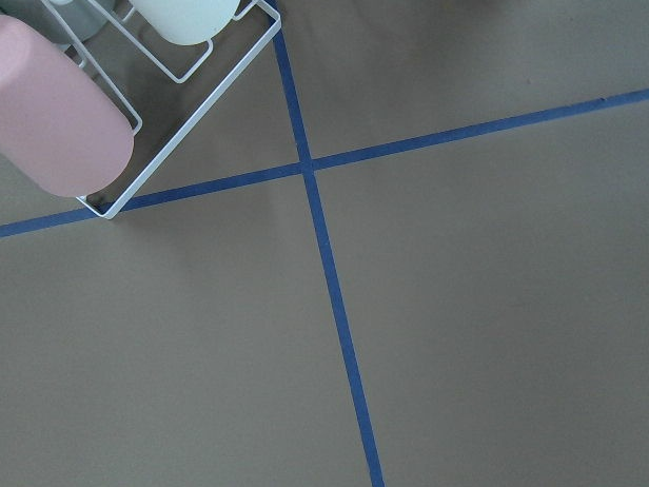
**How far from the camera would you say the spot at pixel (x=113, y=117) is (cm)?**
around 32.6cm

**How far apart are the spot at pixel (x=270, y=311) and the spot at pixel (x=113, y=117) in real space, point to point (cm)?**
around 18.6cm

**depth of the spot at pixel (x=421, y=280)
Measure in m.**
around 0.409m

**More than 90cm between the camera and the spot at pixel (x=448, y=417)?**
no

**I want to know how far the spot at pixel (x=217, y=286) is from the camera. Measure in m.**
around 0.403m

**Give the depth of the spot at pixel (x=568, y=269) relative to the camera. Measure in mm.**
around 413mm

